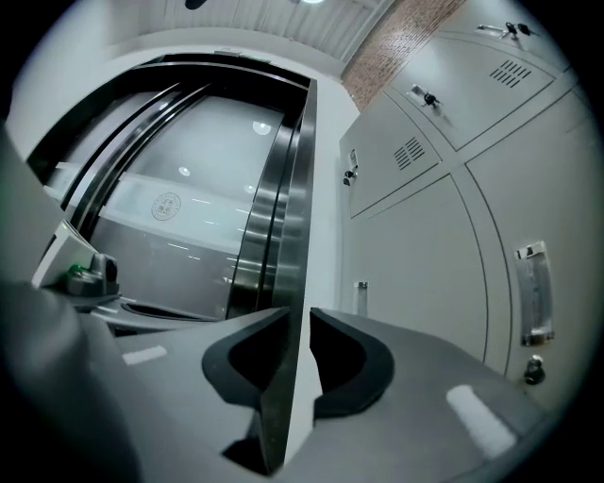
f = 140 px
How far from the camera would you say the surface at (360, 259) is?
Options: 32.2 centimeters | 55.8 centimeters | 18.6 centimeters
32.2 centimeters

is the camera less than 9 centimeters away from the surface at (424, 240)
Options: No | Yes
No

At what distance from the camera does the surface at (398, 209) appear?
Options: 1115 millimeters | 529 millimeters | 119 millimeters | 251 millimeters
251 millimeters

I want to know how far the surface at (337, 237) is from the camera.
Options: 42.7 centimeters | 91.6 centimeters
42.7 centimeters

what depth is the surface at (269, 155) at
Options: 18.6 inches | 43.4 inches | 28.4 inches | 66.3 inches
28.4 inches

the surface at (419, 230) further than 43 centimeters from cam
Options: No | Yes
No

